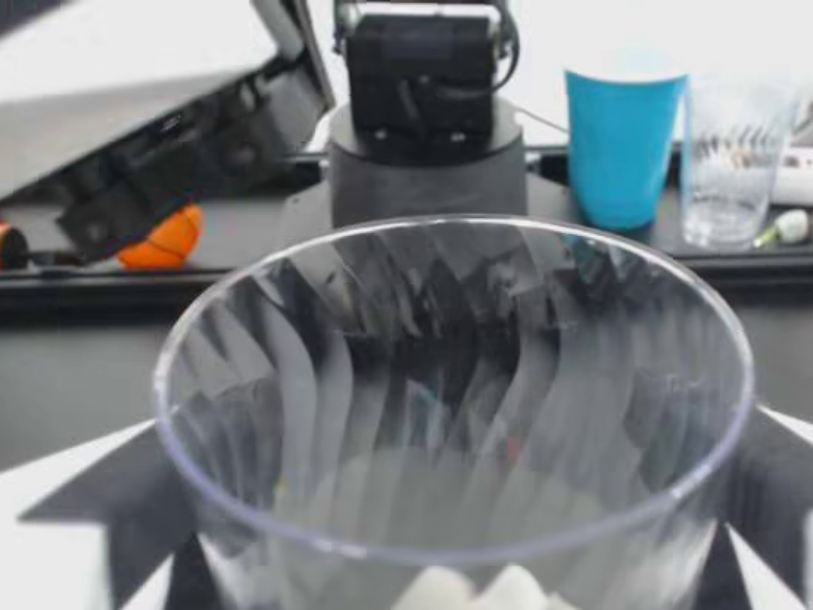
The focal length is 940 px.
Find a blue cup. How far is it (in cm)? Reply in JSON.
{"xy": [622, 118], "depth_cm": 60.8}
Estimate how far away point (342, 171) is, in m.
0.571
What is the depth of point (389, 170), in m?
0.546
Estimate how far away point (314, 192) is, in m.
0.638
